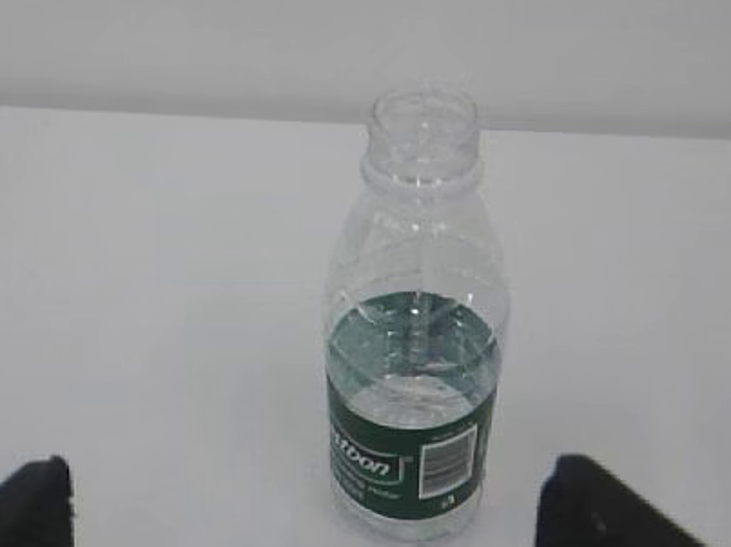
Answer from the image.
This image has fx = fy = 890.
<question>Which is at a greater distance from the camera, the bottle located at (418, 346) or the spot at pixel (187, 134)?</question>
<answer>I'd go with the spot at pixel (187, 134).</answer>
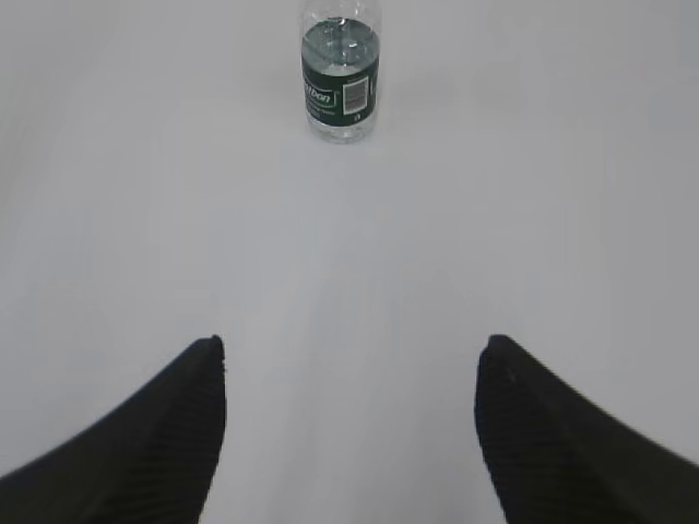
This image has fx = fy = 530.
<question>Which is at a greater distance from the camera, the spot at pixel (258, 55) or the bottle located at (342, 79)?</question>
<answer>I'd go with the spot at pixel (258, 55).</answer>
